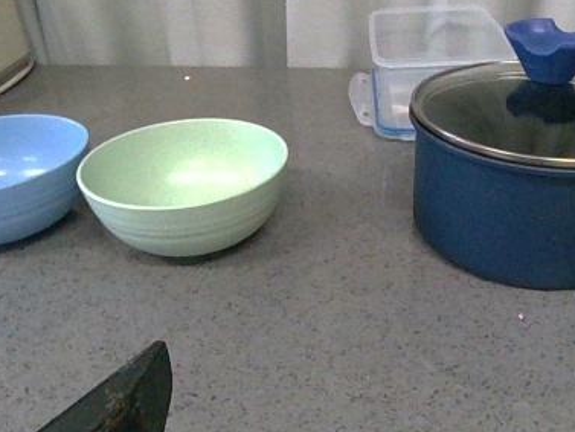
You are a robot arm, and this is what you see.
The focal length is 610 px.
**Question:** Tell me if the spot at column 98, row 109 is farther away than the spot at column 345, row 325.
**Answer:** yes

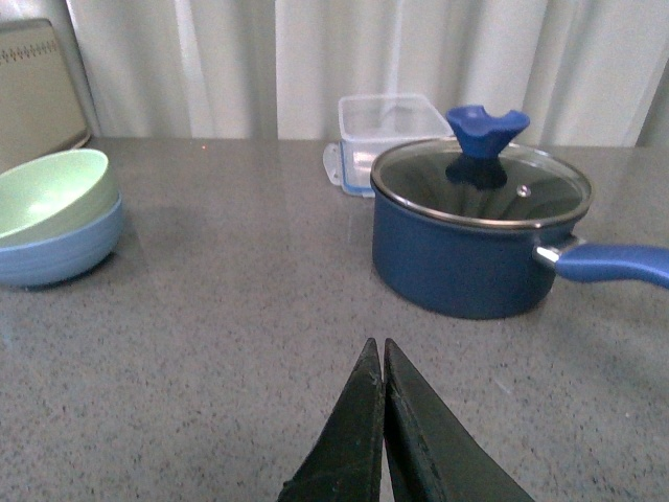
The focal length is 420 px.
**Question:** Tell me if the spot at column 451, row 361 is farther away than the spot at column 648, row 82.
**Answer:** no

